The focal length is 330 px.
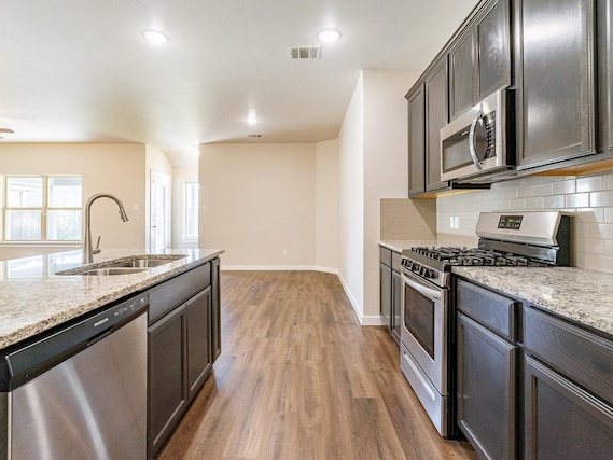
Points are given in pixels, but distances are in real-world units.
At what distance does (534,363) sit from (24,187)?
918cm

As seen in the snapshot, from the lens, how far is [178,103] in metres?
4.63

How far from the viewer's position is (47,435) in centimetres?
83

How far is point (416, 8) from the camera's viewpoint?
2463 millimetres

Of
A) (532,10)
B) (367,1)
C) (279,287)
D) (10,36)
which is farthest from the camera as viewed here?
(279,287)

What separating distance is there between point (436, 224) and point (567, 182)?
68.5 inches

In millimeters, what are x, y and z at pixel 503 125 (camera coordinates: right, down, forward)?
(1029, -545, 1724)

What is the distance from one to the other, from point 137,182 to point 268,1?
576 cm

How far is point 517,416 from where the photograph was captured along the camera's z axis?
45.8 inches

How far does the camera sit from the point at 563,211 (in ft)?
5.46

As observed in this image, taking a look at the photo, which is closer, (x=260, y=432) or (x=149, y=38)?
(x=260, y=432)

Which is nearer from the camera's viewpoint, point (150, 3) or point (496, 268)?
point (496, 268)

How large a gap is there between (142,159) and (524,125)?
719 centimetres

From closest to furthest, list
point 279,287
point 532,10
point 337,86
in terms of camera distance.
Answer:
1. point 532,10
2. point 337,86
3. point 279,287

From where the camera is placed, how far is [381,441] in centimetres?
165

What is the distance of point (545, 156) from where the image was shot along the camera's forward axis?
1.49m

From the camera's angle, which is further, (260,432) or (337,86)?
(337,86)

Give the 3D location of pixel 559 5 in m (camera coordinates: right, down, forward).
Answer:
(1.04, -0.92, 1.36)

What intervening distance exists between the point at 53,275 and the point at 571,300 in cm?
193

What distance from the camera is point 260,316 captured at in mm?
3760

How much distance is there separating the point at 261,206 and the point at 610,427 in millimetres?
6496

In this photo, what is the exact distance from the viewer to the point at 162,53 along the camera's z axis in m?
3.17

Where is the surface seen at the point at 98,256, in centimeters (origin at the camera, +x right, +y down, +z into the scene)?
(-133, 17, 213)
